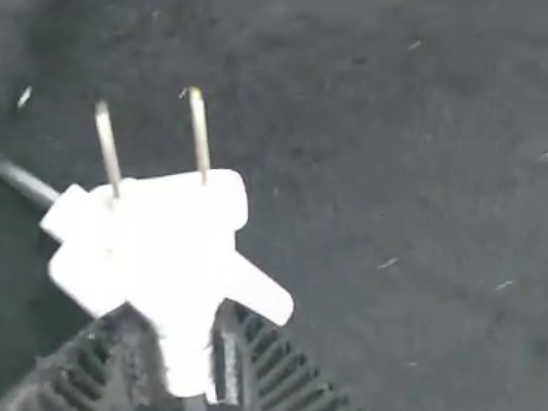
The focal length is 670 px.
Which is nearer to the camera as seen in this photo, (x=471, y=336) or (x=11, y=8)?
(x=11, y=8)

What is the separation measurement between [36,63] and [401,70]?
0.10m

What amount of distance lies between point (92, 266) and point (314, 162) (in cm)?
6.9

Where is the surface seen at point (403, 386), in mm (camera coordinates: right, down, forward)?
(35, 50, 185)

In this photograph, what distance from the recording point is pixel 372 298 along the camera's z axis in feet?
0.60

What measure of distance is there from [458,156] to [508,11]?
4.7 centimetres

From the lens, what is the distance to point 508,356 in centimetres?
19.7

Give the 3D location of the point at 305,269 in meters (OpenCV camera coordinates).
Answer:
(0.008, 0.017, 0.179)

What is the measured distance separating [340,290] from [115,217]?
8.1 centimetres

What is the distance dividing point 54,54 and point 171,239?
0.227ft

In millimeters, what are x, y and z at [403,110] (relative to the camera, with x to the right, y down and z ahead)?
(36, -26, 192)

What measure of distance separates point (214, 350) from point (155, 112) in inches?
2.76

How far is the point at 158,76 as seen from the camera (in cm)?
17.0

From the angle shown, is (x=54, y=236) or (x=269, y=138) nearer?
(x=54, y=236)

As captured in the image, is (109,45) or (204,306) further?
(109,45)

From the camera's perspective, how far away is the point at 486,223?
0.20 meters

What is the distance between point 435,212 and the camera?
0.633ft

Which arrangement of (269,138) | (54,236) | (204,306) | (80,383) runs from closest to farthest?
(80,383) < (204,306) < (54,236) < (269,138)

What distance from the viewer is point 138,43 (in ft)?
0.56

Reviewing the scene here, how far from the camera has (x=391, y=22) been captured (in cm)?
19.3

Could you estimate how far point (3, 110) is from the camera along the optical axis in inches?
6.19

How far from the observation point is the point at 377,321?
18.4 centimetres

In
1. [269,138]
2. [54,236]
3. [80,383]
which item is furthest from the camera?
[269,138]
